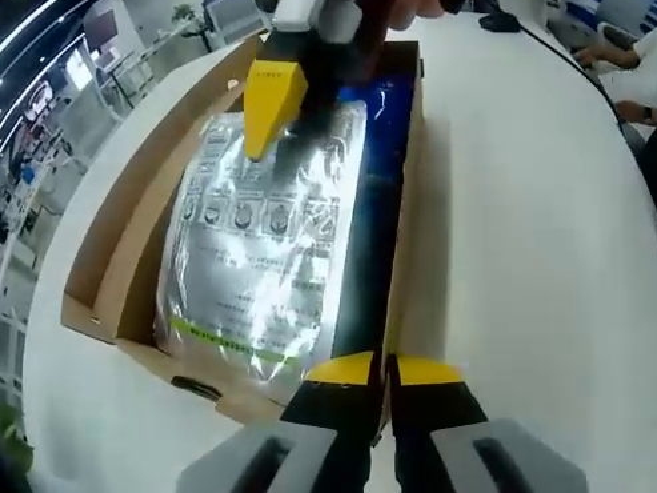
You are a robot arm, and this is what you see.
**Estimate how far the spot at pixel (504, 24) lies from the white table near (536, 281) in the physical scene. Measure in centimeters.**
53.8

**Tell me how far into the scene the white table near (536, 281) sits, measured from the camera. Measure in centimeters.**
16.0

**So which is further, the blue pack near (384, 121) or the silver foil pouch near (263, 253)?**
blue pack

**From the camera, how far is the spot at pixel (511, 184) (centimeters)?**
20.2

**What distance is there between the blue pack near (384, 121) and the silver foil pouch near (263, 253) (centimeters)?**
12.4

